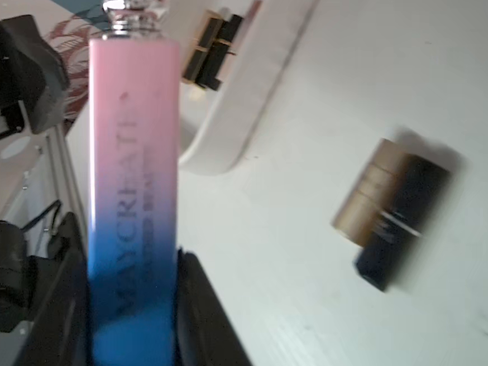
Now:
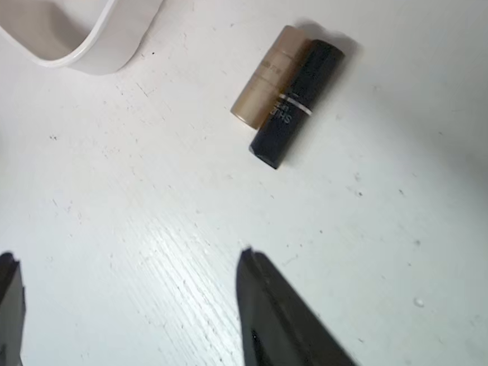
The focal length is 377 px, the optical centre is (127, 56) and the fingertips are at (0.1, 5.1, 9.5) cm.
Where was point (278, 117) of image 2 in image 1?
[381, 236]
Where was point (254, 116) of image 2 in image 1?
[356, 232]
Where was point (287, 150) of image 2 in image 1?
[395, 272]
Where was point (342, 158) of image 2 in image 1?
[462, 289]
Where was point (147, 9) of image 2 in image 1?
[248, 116]
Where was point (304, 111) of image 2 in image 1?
[409, 231]
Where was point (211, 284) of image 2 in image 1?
out of view
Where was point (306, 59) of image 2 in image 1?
[407, 175]
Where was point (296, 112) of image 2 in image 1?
[400, 233]
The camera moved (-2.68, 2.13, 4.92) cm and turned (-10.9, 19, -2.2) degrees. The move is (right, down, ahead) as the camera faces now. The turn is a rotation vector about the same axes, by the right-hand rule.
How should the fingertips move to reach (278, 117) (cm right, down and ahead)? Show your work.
Same point in image 1: (381, 236)
Lens distortion: small
With the camera's turn undone = (381, 236) rotated by (10.9, -19, 2.2) degrees = (214, 142)
Disparity in x = 214 - 278 = -64 px
Pixels from centre = 214 - 127 = 87 px
Depth = (focal length * move right - pixels from centre * move ahead) / disparity = (377 * (-2.68) - 87 * 4.92) / (-64) = (-1010.36 - 428.04) / (-64) = -1438.4 / (-64) = 22.5 cm
Right of the camera ~ 9.0 cm
Down from the camera ~ 3.4 cm
Offset = (right, down, depth) - fingertips = (9.0, 3.4, 22.5) - (0.1, 5.1, 9.5) = (8.9, -1.7, 13.0) cm
Between the fingers? no
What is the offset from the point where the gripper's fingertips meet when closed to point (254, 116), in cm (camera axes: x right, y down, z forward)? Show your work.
Same point in image 1: (356, 232)
Lens distortion: small
With the camera's turn undone = (356, 232) rotated by (10.9, -19, 2.2) degrees = (196, 140)
Disparity in x = 196 - 254 = -58 px
Pixels from centre = 196 - 127 = 69 px
Depth = (focal length * move right - pixels from centre * move ahead) / disparity = (377 * (-2.68) - 69 * 4.92) / (-58) = (-1010.36 - 339.48) / (-58) = -1349.84 / (-58) = 23.3 cm
Right of the camera ~ 7.8 cm
Down from the camera ~ 3.5 cm
Offset = (right, down, depth) - fingertips = (7.8, 3.5, 23.3) - (0.1, 5.1, 9.5) = (7.7, -1.6, 13.8) cm
Between the fingers? no
